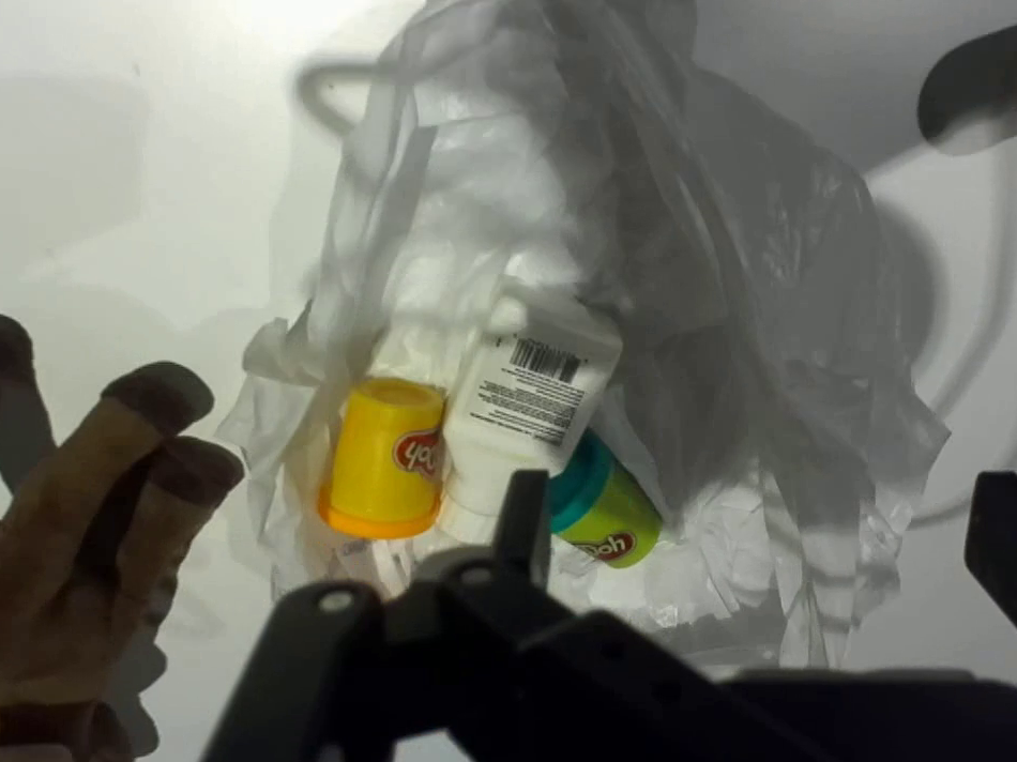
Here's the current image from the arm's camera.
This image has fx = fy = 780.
Q1. How long do you think the white bottle is? Answer in a sentence.
A1. The object referred to as the white bottle is roughly 118 mm long.

Q2. Hey, how wide's the white bottle? Answer in a sentence.
A2. The white bottle measures 57 mm across.

Q3. How far back from the lens is the white bottle? Answer in a sentence.
A3. The photo places the white bottle at a depth of 314 mm.

